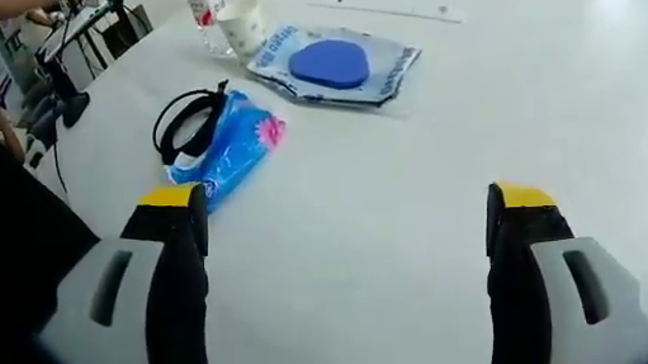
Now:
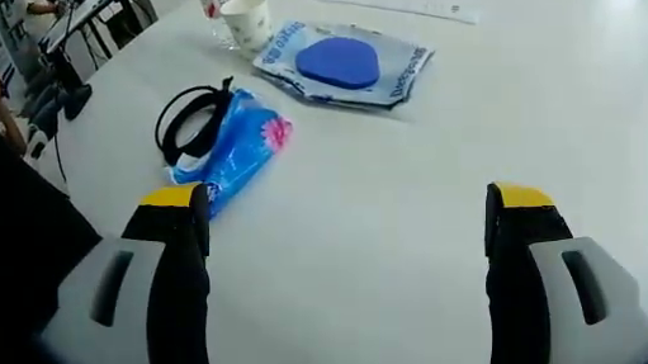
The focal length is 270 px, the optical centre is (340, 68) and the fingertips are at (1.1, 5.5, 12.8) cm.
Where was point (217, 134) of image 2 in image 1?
[213, 134]
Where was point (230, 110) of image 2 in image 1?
[225, 111]
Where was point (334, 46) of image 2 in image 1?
[325, 48]
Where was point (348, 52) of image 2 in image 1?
[338, 54]
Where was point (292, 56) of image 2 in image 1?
[285, 59]
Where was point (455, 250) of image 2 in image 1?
[452, 249]
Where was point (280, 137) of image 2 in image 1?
[274, 135]
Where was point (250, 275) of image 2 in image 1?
[247, 271]
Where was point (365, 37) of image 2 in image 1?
[355, 39]
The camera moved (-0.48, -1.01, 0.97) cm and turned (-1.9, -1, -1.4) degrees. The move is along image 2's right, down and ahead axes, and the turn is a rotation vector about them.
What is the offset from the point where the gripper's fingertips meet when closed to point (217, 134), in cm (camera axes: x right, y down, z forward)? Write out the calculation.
Same point in image 1: (213, 134)
Lens distortion: noticeable, but triangulation still works here
With the camera's turn undone = (213, 134) rotated by (1.9, 1, 1.4) degrees = (218, 121)
Shift in y = 121 − 134 = -13 px
Pixels from centre = 121 − 68 = 53 px
Depth = (focal length × move down − pixels from centre × move ahead) / shift = (270 × (-1.01) − 53 × 0.97) / (-13) = (-272.7 − 51.41) / (-13) = -324.11 / (-13) = 24.9 cm
Right of the camera ≈ -12.5 cm
Down from the camera ≈ 6.8 cm
Offset = (right, down, depth) − fingertips = (-12.5, 6.8, 24.9) − (1.1, 5.5, 12.8) = (-13.6, 1.3, 12.1) cm
Would the fingertips close on that exact spot? no
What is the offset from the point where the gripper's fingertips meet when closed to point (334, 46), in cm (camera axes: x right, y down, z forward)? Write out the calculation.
Same point in image 1: (325, 48)
Lens distortion: small
With the camera's turn undone = (325, 48) rotated by (1.9, 1, 1.4) degrees = (330, 39)
Shift in y = 39 − 46 = -7 px, too small to triangulate
Estimated depth ≈ 35.5 cm
Right of the camera = (x − centre x) × depth / focal length = (334 − 340) × 35.5 / 270 = -0.8 cm
Down from the camera = (y − centre y) × depth / focal length = (46 − 68) × 35.5 / 270 = -2.9 cm
Offset = (right, down, depth) − fingertips = (-0.8, -2.9, 35.5) − (1.1, 5.5, 12.8) = (-1.9, -8.4, 22.7) cm
Would the fingertips close on that exact spot? no
